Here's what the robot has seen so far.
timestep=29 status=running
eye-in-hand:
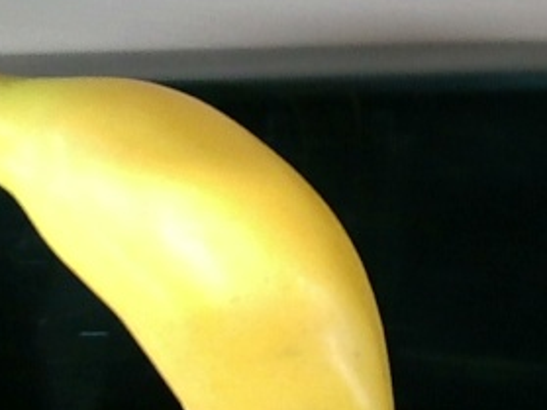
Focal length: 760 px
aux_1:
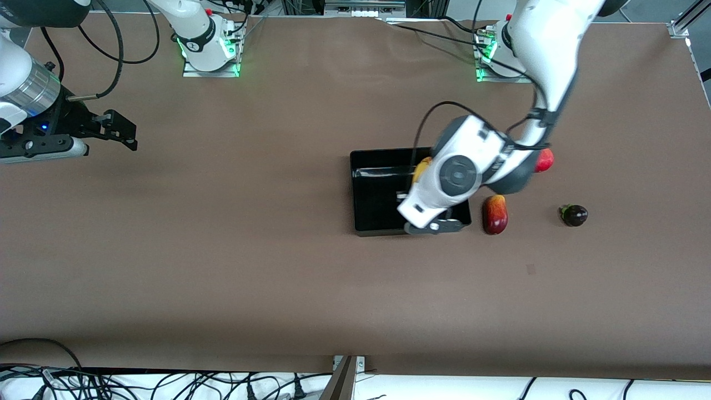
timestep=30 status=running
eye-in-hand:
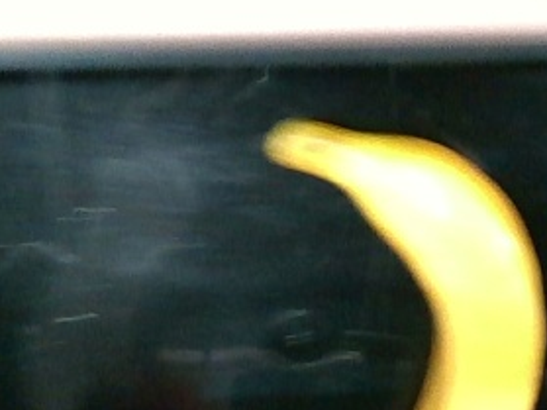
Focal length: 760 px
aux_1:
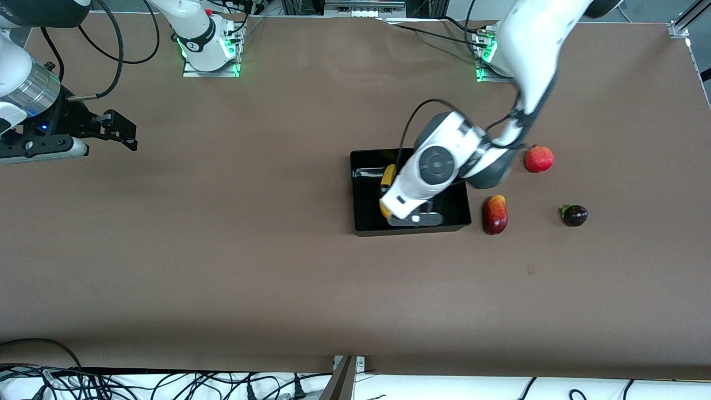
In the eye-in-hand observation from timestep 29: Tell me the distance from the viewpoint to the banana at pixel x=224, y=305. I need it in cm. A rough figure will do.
12
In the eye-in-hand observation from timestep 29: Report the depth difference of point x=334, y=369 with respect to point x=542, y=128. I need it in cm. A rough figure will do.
-13
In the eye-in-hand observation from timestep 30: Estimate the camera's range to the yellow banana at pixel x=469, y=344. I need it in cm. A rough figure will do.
25
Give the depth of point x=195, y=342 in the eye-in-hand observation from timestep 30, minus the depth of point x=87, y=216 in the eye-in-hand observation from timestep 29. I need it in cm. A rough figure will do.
17
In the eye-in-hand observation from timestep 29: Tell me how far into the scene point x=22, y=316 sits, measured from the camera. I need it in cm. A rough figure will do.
30
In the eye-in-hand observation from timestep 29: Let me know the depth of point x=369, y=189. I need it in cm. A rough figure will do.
27
